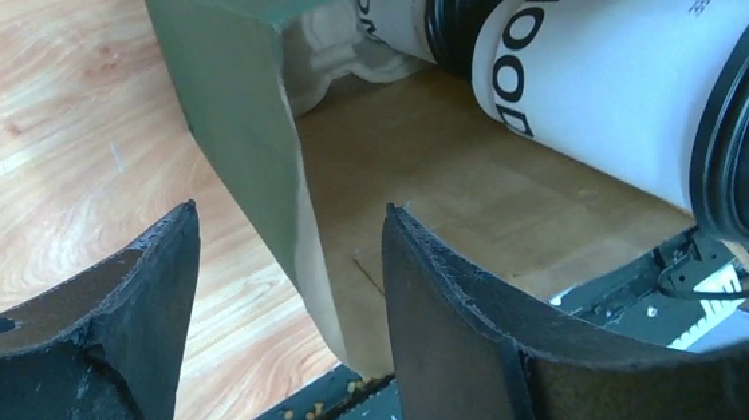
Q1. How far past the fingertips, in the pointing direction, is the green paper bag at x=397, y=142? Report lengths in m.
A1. Approx. 0.126 m.

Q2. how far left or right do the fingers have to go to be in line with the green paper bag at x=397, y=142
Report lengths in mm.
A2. About 57 mm right.

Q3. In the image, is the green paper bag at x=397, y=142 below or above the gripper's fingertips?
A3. In the image, the green paper bag at x=397, y=142 is above the gripper's fingertips.

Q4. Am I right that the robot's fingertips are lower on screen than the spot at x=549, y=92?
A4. Yes.

